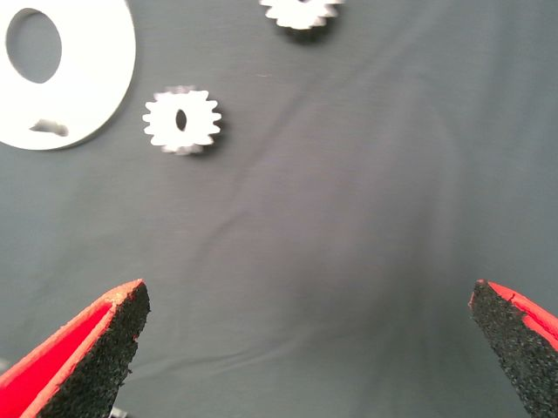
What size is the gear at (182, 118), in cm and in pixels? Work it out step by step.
Actual size ≈ 4.7 cm
Endpoints: (182, 86), (182, 154)
Size in the image = 154 − 86 = 68 px
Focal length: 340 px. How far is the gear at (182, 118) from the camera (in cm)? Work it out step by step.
Distance from the camera = focal length × actual size / size in the image = 340 × 4.7 / 68 = 23.5 cm
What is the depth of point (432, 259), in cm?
22.4
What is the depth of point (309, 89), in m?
0.22
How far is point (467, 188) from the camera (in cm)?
21.6
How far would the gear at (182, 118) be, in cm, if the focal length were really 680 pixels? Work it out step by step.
Distance from the camera = focal length × actual size / size in the image = 680 × 4.7 / 68 = 47.0 cm
